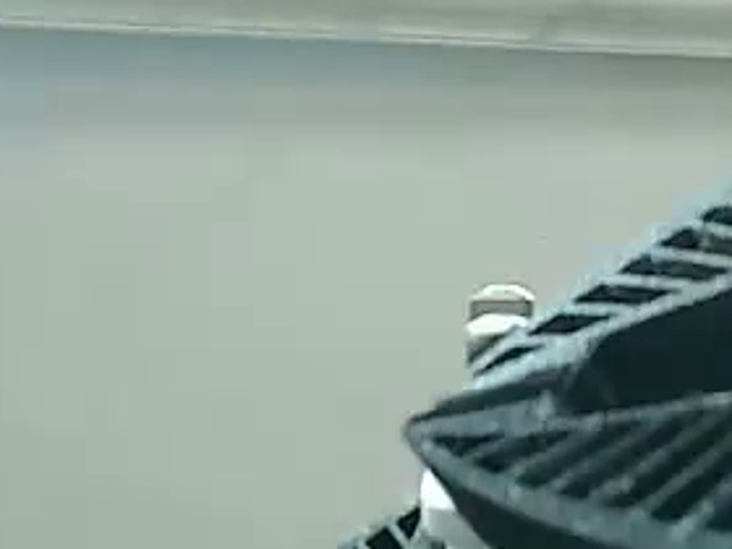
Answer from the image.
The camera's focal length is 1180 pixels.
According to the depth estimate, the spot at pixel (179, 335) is 48.1 cm from the camera.
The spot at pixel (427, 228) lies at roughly 50.9 cm from the camera.
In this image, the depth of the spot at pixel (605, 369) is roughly 10.7 cm.
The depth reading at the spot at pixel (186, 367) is 48.6 cm.
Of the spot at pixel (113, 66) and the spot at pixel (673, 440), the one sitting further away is the spot at pixel (113, 66).
